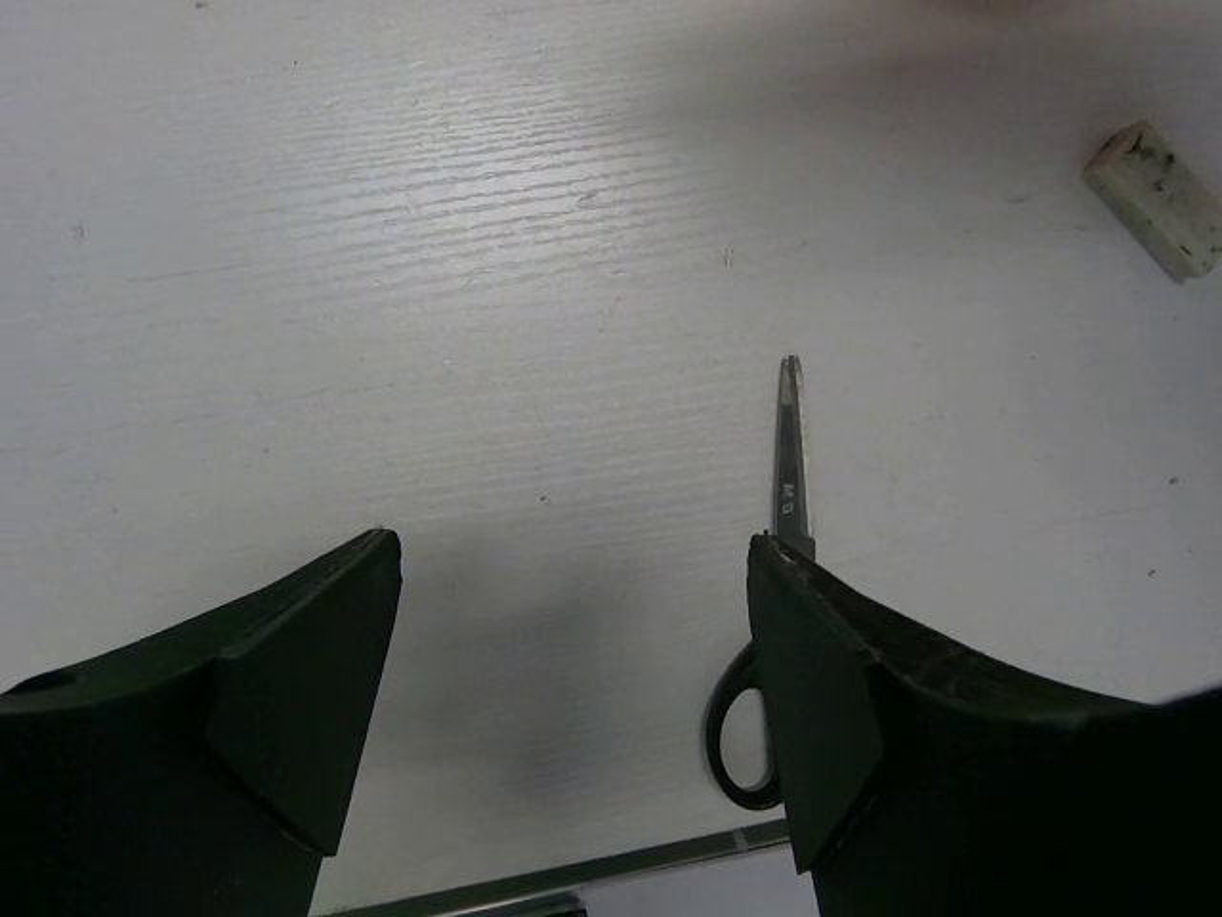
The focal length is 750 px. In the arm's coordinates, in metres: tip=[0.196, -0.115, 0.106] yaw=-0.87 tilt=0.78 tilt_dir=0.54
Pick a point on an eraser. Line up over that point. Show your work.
Eraser: at (1138, 176)
Where the gripper would land: (537, 483)
Gap right in the image ≈ 0.198 m
Gap up in the image ≈ 0.100 m
Image right, in the arm's axes = (cos(yaw), sin(yaw)) = (cos(-0.87), sin(-0.87)) = (0.645, -0.764)
Image up, in the arm's axes = (-sin(yaw), cos(yaw)) = (0.764, 0.645)
Move = gap right × image right + gap up × image up = 0.198 × (0.645, -0.764) + 0.100 × (0.764, 0.645) = (0.204, -0.087) m
Goal = tip + move = (0.196, -0.115) + (0.204, -0.087) = (0.400, -0.202) m
Length of the move = √(0.204² + (-0.087)²) = 0.222 m
Lined up before the move (within 0.02 m)? 0.222 ≥ 0.02, so no
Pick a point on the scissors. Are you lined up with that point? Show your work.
Scissors: at (791, 516)
Where the gripper would land: (537, 483)
Gap right in the image ≈ 0.086 m
Gap up in the image ≈ -0.013 m
Image right, in the arm's axes = (cos(yaw), sin(yaw)) = (cos(-0.87), sin(-0.87)) = (0.645, -0.764)
Image up, in the arm's axes = (-sin(yaw), cos(yaw)) = (0.764, 0.645)
Move = gap right × image right + gap up × image up = 0.086 × (0.645, -0.764) + (-0.013) × (0.764, 0.645) = (0.046, -0.074) m
Goal = tip + move = (0.196, -0.115) + (0.046, -0.074) = (0.242, -0.189) m
Length of the move = √(0.046² + (-0.074)²) = 0.087 m
Lined up (within 0.02 m)? 0.087 ≥ 0.02, so no
